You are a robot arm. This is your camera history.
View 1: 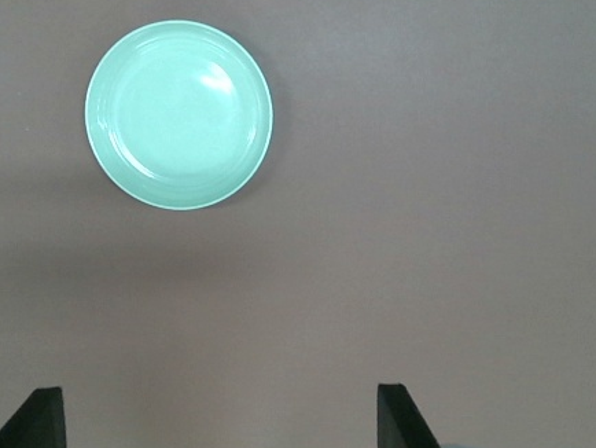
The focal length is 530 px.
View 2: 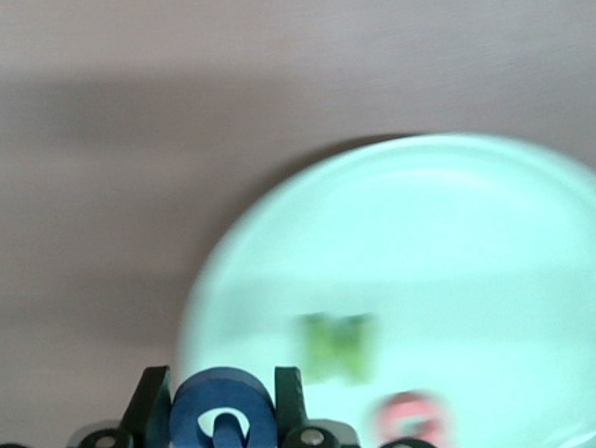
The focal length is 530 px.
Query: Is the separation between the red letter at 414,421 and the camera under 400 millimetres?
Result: yep
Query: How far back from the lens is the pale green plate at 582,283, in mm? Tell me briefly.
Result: Roughly 239 millimetres from the viewpoint.
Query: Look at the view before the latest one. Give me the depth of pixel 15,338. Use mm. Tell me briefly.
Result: I'd estimate 617 millimetres.
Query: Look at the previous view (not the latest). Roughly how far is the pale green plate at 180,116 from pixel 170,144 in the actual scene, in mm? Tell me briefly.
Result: It comes to 33 millimetres.
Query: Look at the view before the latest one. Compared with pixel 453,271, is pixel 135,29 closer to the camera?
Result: yep
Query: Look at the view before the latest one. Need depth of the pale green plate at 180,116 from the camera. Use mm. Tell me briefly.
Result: 570 millimetres.
